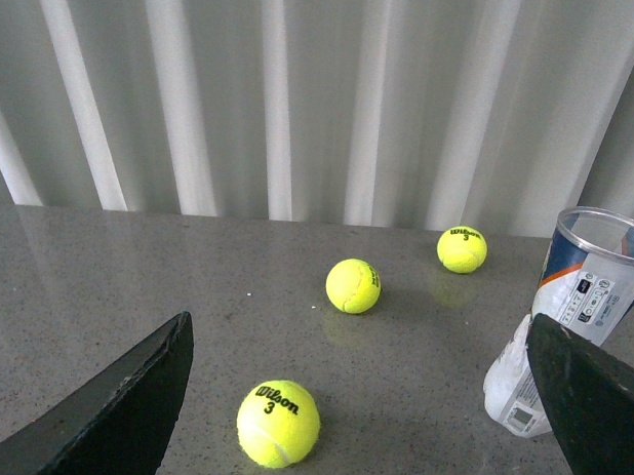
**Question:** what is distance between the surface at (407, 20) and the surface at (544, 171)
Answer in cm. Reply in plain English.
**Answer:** It comes to 32.7 cm.

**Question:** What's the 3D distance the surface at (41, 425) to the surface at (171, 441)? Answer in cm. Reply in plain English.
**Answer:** It's about 33.9 cm.

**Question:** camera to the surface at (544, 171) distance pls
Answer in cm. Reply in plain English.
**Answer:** Looks like 65.7 cm.

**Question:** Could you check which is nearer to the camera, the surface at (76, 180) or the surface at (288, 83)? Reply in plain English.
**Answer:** The surface at (288, 83) is closer.

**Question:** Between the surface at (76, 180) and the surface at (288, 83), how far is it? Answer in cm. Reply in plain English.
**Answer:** Roughly 43.4 cm in a straight line.

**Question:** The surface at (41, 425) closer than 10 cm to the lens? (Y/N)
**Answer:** Y

